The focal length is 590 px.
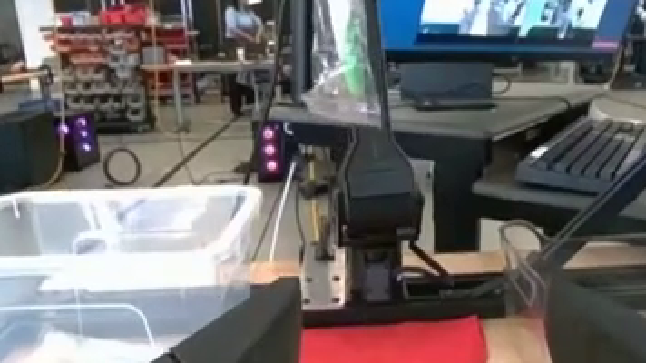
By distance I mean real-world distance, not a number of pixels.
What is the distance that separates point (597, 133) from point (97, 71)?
4.78 metres

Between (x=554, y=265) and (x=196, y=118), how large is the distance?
5.06 m

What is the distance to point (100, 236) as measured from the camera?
57.8 cm

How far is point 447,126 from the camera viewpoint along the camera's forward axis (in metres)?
0.88

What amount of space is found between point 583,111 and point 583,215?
634 millimetres

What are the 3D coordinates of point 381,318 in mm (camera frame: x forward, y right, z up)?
(583, 60, -138)

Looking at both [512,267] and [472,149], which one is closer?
[512,267]

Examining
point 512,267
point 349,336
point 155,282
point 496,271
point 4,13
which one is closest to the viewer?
point 155,282

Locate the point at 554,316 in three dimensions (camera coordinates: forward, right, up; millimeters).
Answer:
(98, 40, -24)

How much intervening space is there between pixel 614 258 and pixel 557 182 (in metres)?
0.18

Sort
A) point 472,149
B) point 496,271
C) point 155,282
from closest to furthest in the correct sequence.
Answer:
point 155,282 < point 496,271 < point 472,149

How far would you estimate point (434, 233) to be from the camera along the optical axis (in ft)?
3.02

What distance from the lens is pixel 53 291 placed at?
0.42m

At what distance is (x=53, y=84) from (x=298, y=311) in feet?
17.67

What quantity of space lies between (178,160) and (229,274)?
4.25 metres

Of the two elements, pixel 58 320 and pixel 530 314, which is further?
pixel 530 314

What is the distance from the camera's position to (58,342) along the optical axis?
44.1cm

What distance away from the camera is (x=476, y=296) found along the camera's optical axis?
58.5 centimetres

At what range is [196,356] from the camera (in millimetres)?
75

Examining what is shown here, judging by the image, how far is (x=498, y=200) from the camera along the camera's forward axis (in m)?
0.81

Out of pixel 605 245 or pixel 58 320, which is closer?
pixel 58 320

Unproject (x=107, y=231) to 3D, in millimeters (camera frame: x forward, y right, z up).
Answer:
(578, -204, -48)

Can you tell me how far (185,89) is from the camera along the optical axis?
5.32 m
